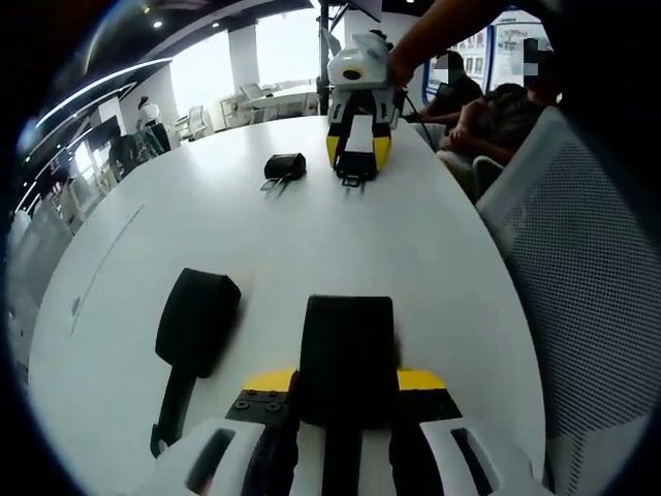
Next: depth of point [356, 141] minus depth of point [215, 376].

approximately 25.9 centimetres

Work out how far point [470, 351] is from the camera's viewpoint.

approximately 12.4 centimetres

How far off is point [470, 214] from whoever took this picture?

approximately 22.1 centimetres

